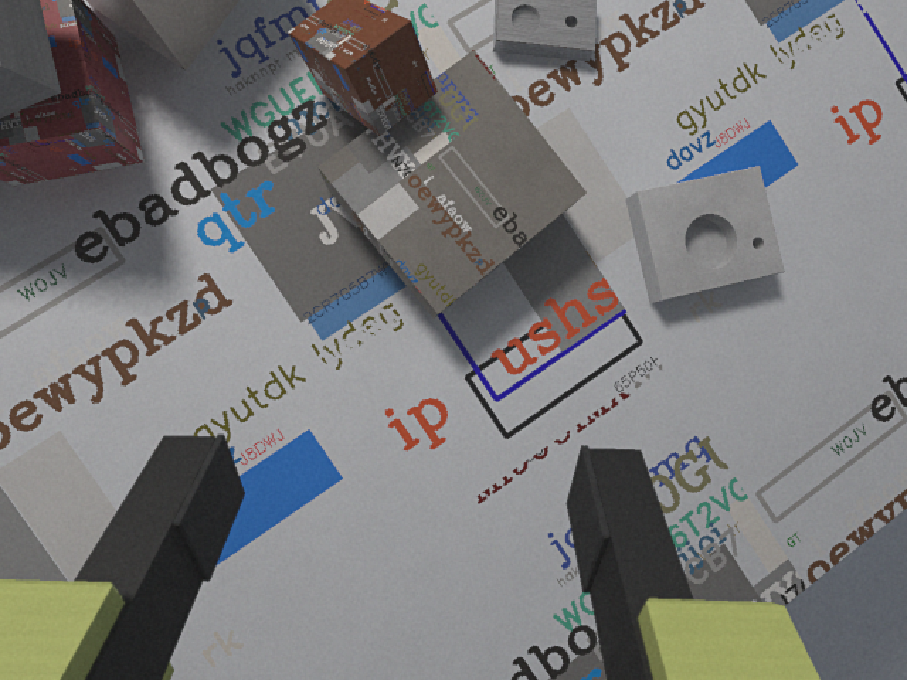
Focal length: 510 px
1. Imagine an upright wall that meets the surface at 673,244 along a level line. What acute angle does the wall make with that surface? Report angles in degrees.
approx. 90°
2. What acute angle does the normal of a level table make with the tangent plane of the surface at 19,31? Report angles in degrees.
approx. 19°
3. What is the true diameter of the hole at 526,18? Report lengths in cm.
approx. 2 centimetres
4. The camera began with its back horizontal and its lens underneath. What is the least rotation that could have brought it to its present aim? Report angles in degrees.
approx. 6°
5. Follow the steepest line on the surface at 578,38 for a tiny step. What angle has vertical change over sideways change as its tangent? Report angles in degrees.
approx. 0°
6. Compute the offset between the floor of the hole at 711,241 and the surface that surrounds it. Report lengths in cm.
approx. 1 centimetre
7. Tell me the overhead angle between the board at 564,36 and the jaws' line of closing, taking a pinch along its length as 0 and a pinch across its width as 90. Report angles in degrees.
approx. 1°
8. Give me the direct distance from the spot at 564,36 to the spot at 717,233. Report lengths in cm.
approx. 17 centimetres
